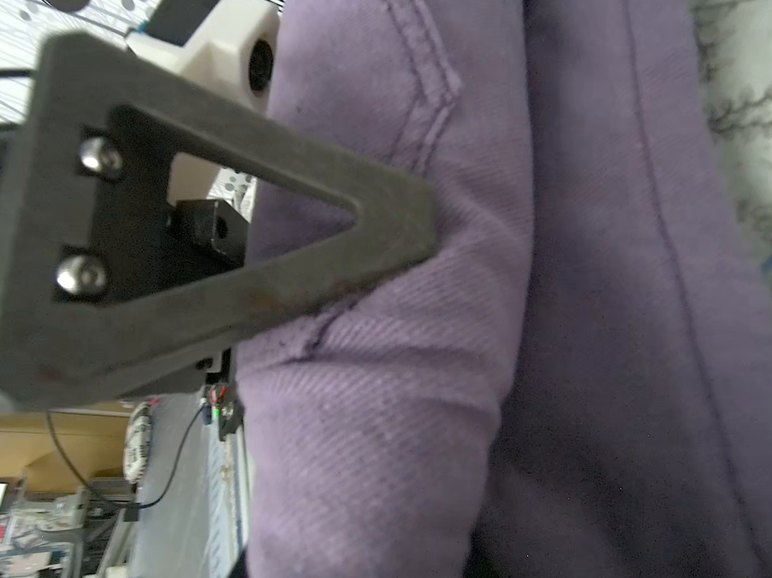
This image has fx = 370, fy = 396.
Query: How far ahead along the tool axis is the cloth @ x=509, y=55 from the TCP?
A: 0.8 inches
B: 1.7 inches
Result: B: 1.7 inches
Query: Side offset from my fingertips to the cloth?
A: 1.4 inches to the right
B: 1.4 inches to the left
Result: A: 1.4 inches to the right
Query: My hand camera: how far up or down to the cloth from my aim?
A: 3.7 inches down
B: 3.7 inches up
Result: B: 3.7 inches up
